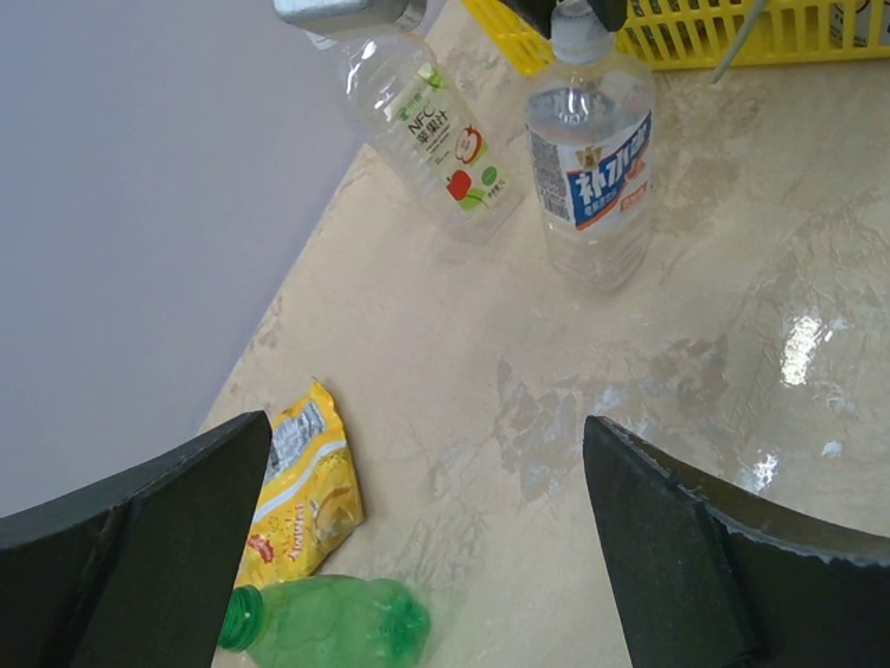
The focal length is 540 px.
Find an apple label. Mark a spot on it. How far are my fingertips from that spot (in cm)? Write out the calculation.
Where the fingertips would meet: pixel (423, 428), depth: about 14.8 cm
Apple label: pixel (431, 112), depth: about 41.5 cm
Ahead = object depth - fingertip depth = 41.5 - 14.8 = 26.7 cm
Right of the fingertips: about -0.9 cm
Down from the fingertips: about -19.8 cm
Distance = sqrt(ahead^2 + right^2 + down^2) = sqrt(26.7^2 + (-0.9)^2 + (-19.8)^2) = 33.3 cm
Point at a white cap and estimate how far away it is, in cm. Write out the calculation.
Pixel: (579, 38)
Edges: (552, 32), (608, 32)
Apparent size = 608 - 552 = 56 px
Physical size: about 2.7 cm
Depth = focal length * physical size / apparent size = 540 * 2.7 / 56 = 26.0 cm
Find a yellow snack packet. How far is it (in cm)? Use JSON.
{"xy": [308, 514], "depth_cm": 46.2}
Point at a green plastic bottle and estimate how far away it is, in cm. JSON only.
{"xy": [326, 619], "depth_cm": 30.5}
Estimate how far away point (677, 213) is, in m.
0.415
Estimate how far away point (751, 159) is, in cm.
40.1
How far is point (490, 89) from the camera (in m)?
0.624
